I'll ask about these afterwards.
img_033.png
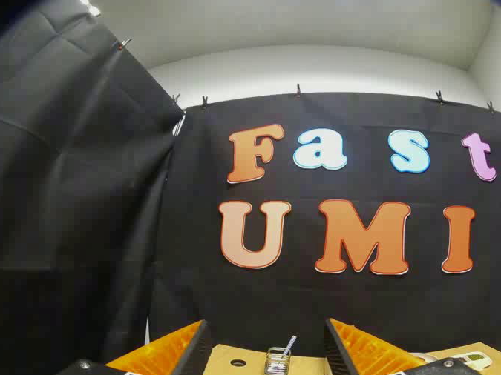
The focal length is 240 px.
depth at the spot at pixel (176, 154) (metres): 1.234
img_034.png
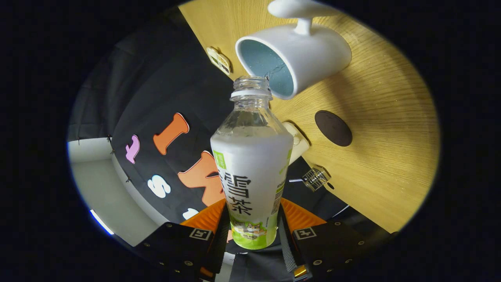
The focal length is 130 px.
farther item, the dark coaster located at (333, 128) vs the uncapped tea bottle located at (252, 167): dark coaster
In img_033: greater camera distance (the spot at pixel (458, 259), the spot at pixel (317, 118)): spot at pixel (317, 118)
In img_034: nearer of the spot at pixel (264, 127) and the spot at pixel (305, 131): spot at pixel (264, 127)
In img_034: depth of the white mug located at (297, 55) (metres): 0.059
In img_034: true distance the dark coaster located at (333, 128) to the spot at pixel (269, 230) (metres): 0.285
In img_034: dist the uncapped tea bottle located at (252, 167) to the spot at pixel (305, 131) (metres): 0.386
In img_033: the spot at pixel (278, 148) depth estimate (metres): 1.082
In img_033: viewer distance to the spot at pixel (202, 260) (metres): 0.942
